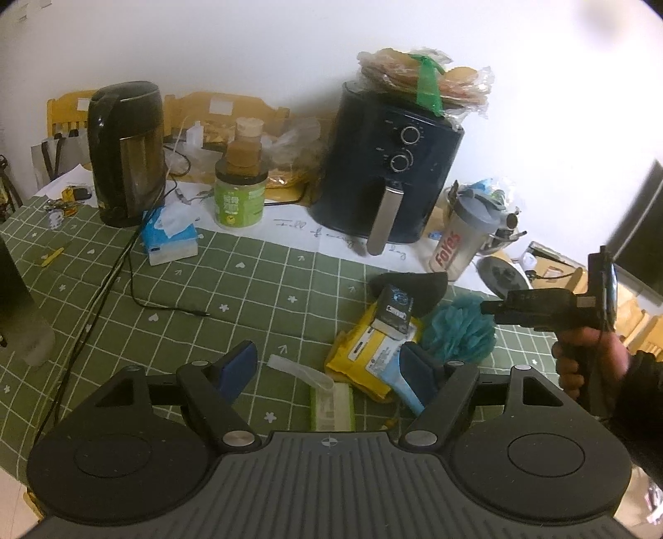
Question: The spot at (237, 79) is how far from the camera?
A: 358 millimetres
B: 174 millimetres
C: 737 millimetres
D: 85 millimetres
Answer: C: 737 millimetres

Question: The spot at (266, 132) is how far from the camera?
A: 454 millimetres
B: 1284 millimetres
C: 763 millimetres
Answer: C: 763 millimetres

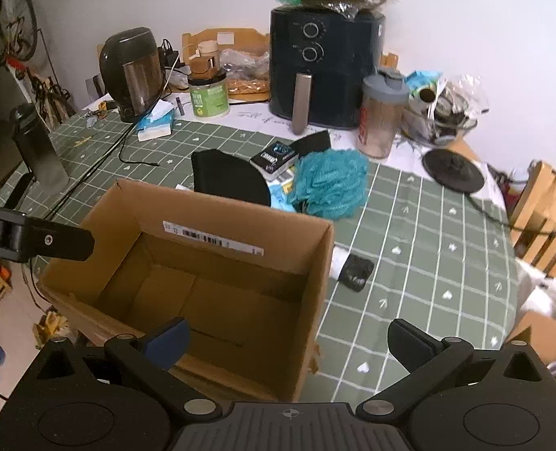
Question: The spot at (316, 30) is how far from the camera?
A: 3539 millimetres
B: 1861 millimetres
C: 979 millimetres
D: 515 millimetres
Answer: D: 515 millimetres

Question: The spot at (385, 267) is how far from the camera?
A: 437 millimetres
B: 235 millimetres
C: 127 millimetres
Answer: A: 437 millimetres

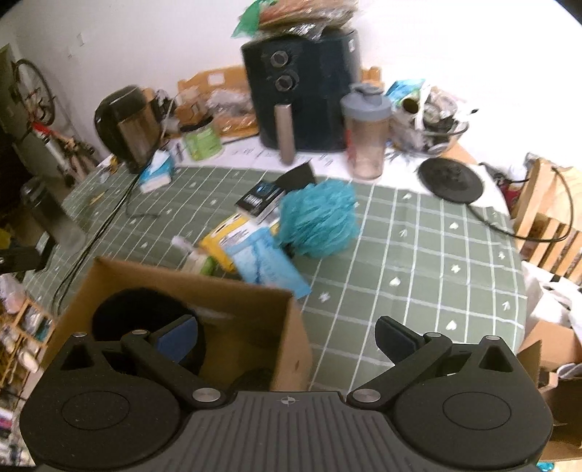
Question: The spot at (407, 175) is how far from the camera?
A: 527 millimetres
B: 250 millimetres
C: 119 millimetres
Answer: A: 527 millimetres

Question: The spot at (116, 294) is how far from the camera?
A: 271 millimetres
B: 153 millimetres
Answer: A: 271 millimetres

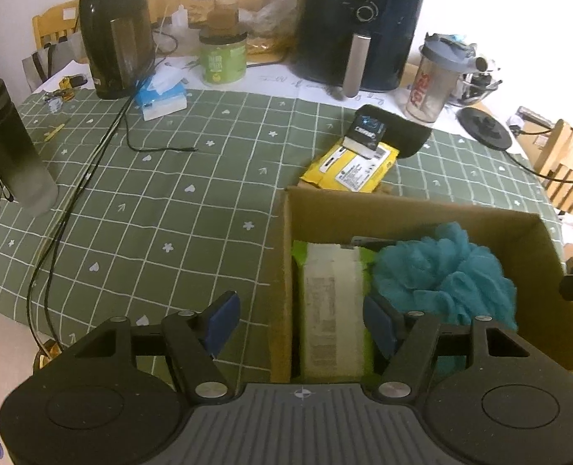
Question: The spot at (206, 113) is how far from the camera?
A: 2356 millimetres
B: 1120 millimetres
C: 533 millimetres
D: 4954 millimetres
Answer: C: 533 millimetres

Question: The spot at (45, 124) is how far from the camera?
A: 1047 millimetres
B: 2157 millimetres
C: 247 millimetres
D: 508 millimetres
Answer: D: 508 millimetres

